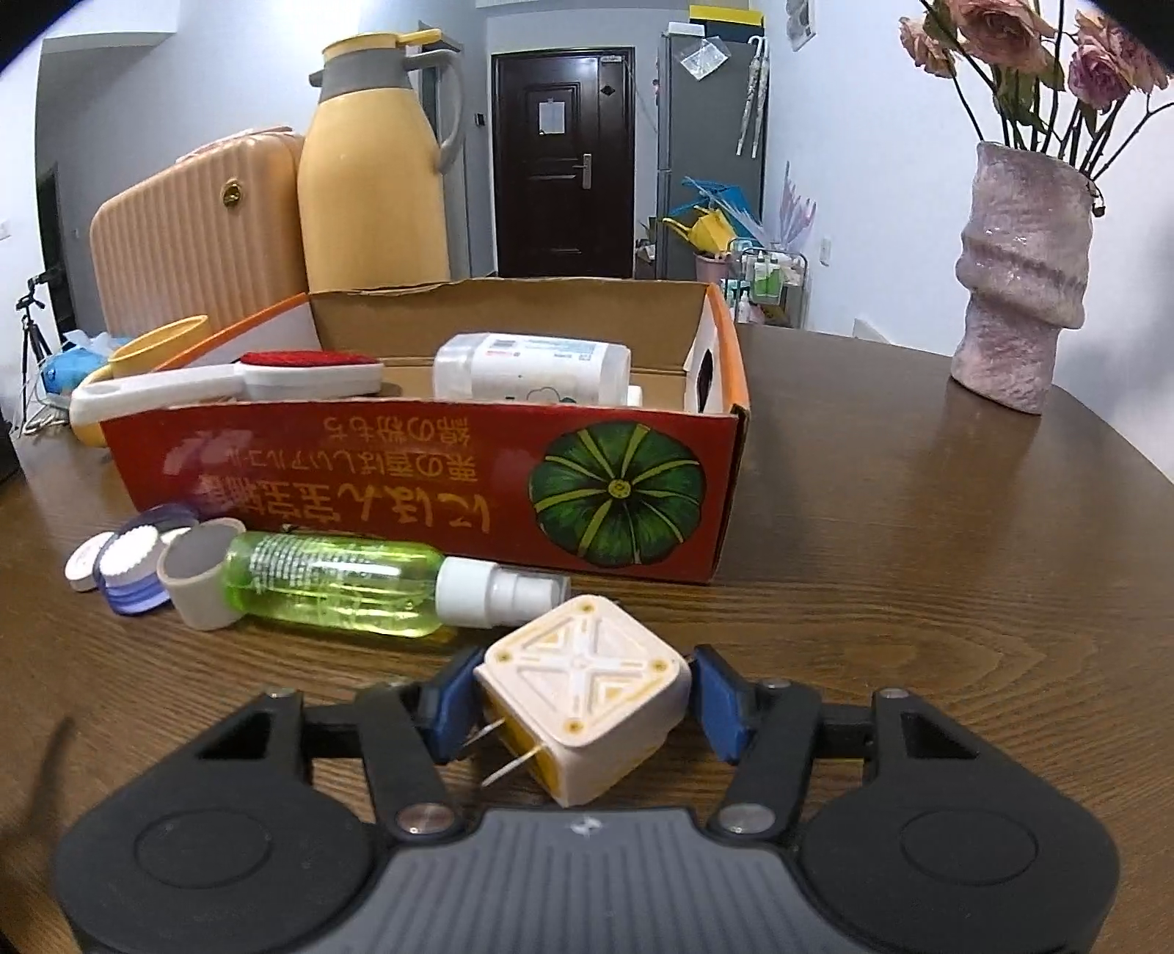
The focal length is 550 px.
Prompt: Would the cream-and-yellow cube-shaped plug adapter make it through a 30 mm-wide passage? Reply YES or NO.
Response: NO

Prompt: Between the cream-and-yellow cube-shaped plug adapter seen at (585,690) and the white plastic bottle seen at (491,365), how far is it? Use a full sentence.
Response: As the crow flies, the white plastic bottle seen at (491,365) to the cream-and-yellow cube-shaped plug adapter seen at (585,690) is 153 mm.

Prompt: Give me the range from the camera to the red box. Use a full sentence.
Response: The red box sits 182 mm from the camera.

